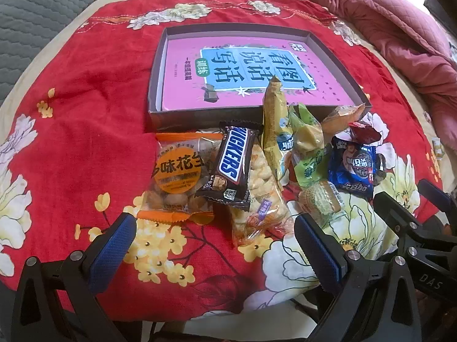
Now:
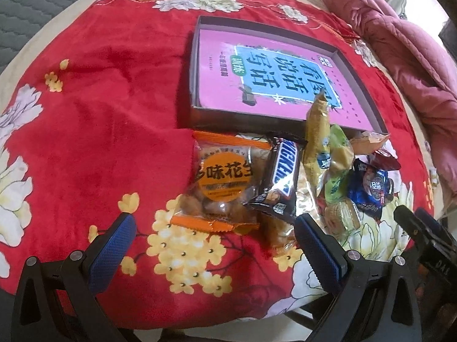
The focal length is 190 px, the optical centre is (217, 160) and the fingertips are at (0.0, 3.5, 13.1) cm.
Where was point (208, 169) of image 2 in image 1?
[162, 164]
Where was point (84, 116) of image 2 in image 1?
[68, 135]
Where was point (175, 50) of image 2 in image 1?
[144, 64]
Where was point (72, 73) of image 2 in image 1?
[59, 99]
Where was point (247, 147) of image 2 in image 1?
[197, 140]
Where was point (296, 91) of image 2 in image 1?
[262, 80]
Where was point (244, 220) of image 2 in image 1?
[198, 209]
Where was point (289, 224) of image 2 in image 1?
[243, 210]
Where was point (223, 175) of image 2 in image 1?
[174, 168]
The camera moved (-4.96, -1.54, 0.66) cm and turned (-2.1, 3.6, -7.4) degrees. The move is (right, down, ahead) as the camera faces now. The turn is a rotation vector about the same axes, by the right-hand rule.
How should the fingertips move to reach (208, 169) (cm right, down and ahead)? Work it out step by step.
In image 1: (162, 164)
Lens distortion: small
Without the rotation = (162, 164) rotated by (2.1, -3.6, 7.4) degrees = (149, 149)
Shift in x = 149 − 208 = -59 px
Pixels from centre = 149 − 217 = -68 px
Depth = (focal length × move right − pixels from centre × move ahead) ÷ shift = (190 × (-4.96) − (-68) × 0.66) ÷ (-59) = (-942.4 − (-44.88)) ÷ (-59) = -897.52 ÷ (-59) = 15.2 cm
Right of the camera = (x − centre x) × depth ÷ focal length = (208 − 217) × 15.2 ÷ 190 = -0.7 cm
Down from the camera = (y − centre y) × depth ÷ focal length = (169 − 160) × 15.2 ÷ 190 = 0.7 cm
Offset = (right, down, depth) − fingertips = (-0.7, 0.7, 15.2) − (0.0, 3.5, 13.1) = (-0.7, -2.8, 2.1) cm
Would closing now pinch that exact spot? no
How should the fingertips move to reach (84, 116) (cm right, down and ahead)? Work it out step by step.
In image 1: (68, 135)
Lens distortion: too large to triangulate
Depth ≈ 16.4 cm
Right of the camera ≈ -14.3 cm
Down from the camera ≈ -4.7 cm
Offset = (right, down, depth) − fingertips = (-14.3, -4.7, 16.4) − (0.0, 3.5, 13.1) = (-14.3, -8.2, 3.3) cm
Would closing now pinch that exact spot? no
